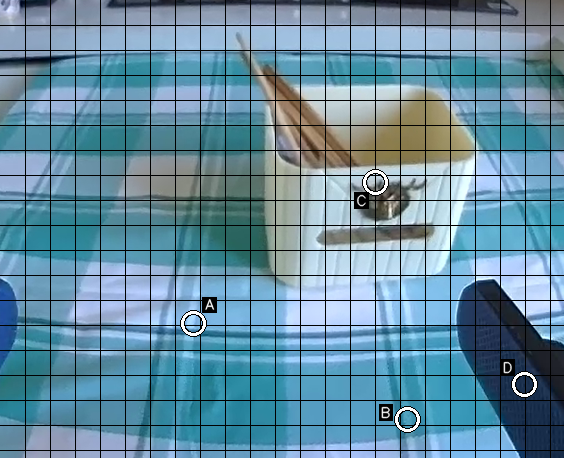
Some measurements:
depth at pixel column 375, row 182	376 millimetres
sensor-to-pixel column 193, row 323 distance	415 millimetres
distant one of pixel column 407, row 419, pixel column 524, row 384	Pixel column 407, row 419
